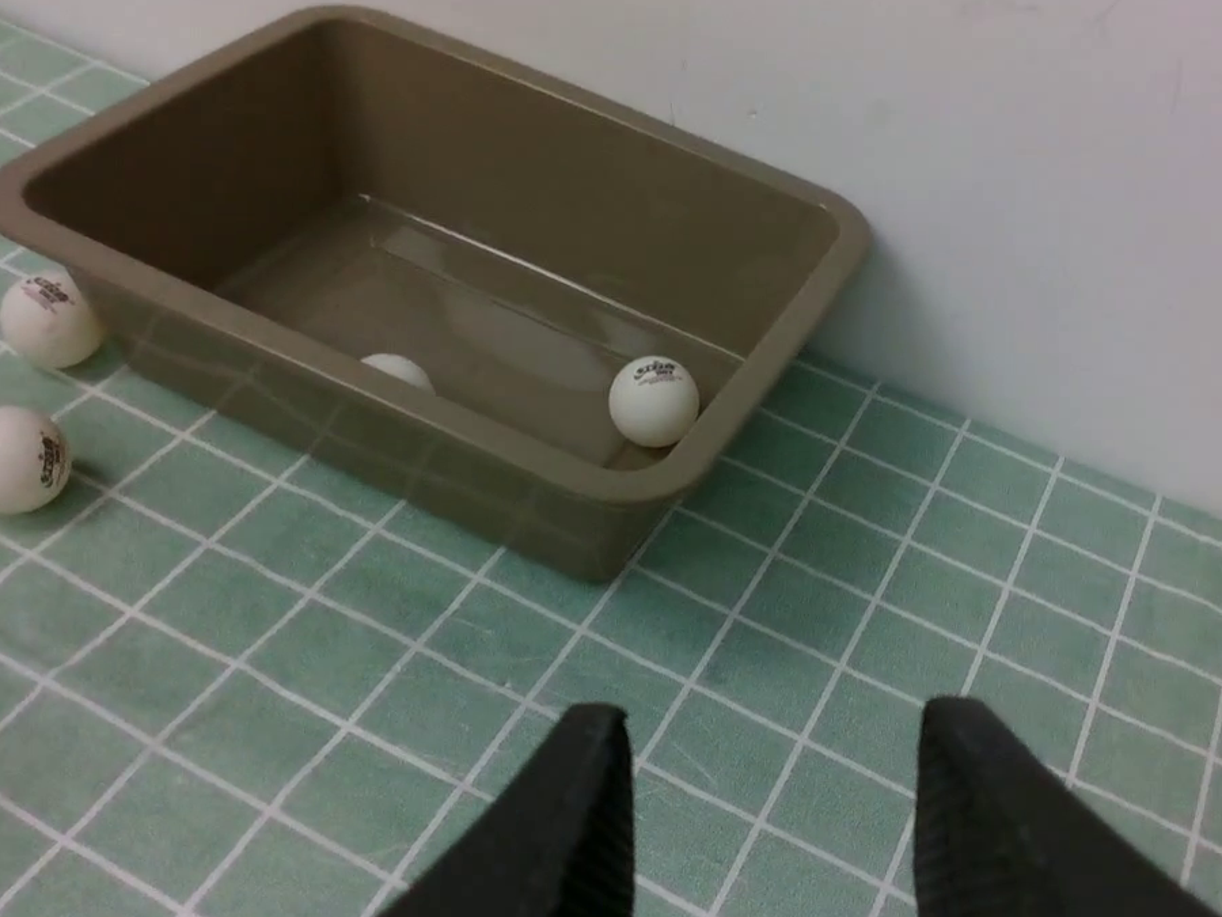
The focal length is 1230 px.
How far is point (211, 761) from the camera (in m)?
0.417
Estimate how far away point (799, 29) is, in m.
0.529
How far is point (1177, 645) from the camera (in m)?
0.525
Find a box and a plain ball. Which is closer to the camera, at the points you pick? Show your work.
Box: pixel (359, 194), depth ≈ 65.5 cm
Plain ball: pixel (8, 446), depth ≈ 45.4 cm
Compare the depths: 45.4 < 65.5
Closer: plain ball
